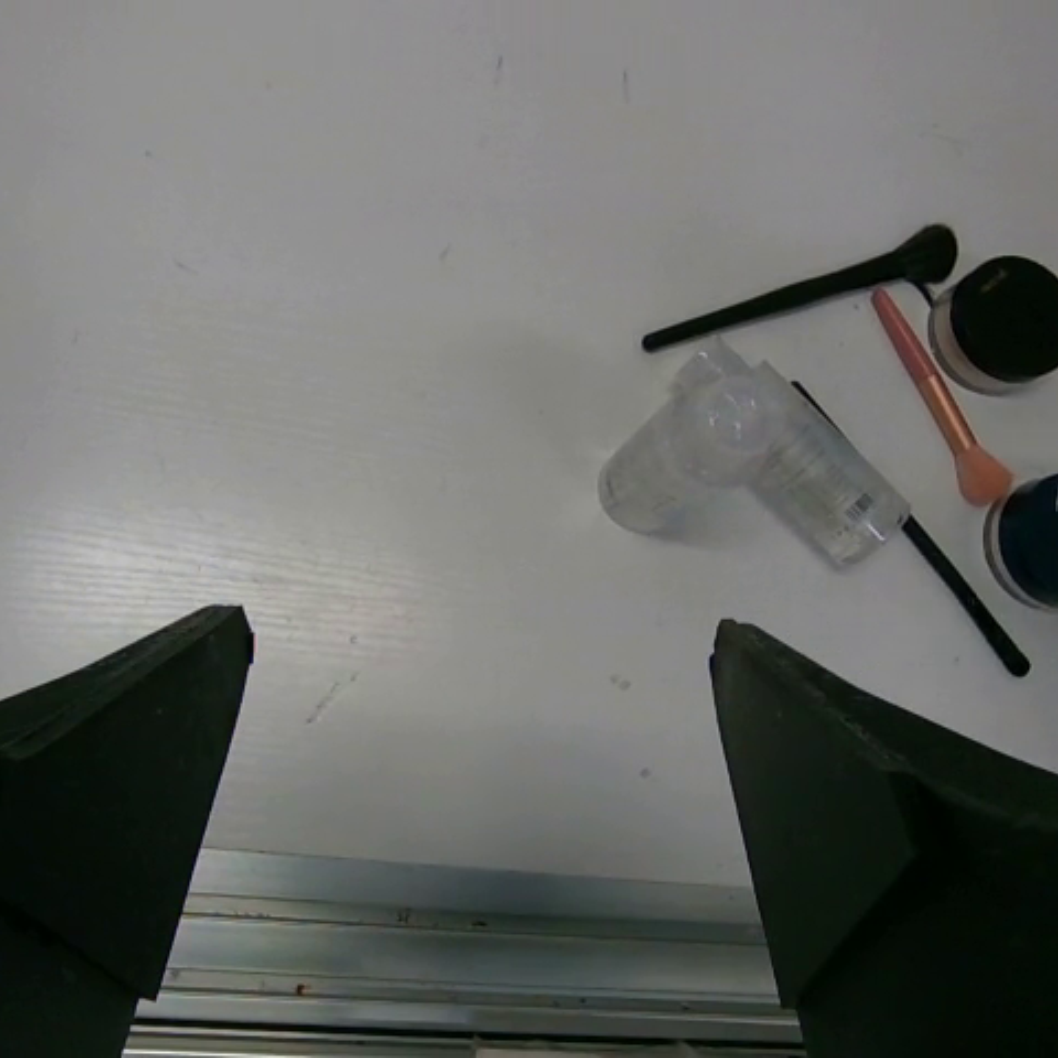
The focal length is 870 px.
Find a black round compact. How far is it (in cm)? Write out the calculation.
Pixel: (1006, 320)
Edges: (975, 270), (1031, 382)
Size in the image = √((1031 - 975)² + (382 - 270)²) = 125 px
True size ≈ 6.0 cm
Distance from the camera = focal length · true size / size in the image = 870 · 6.0 / 125 = 41.8 cm
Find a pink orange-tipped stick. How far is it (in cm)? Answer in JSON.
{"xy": [981, 474], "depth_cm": 41.5}
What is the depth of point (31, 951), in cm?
8.2
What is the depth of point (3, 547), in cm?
35.3
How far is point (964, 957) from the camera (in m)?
0.07
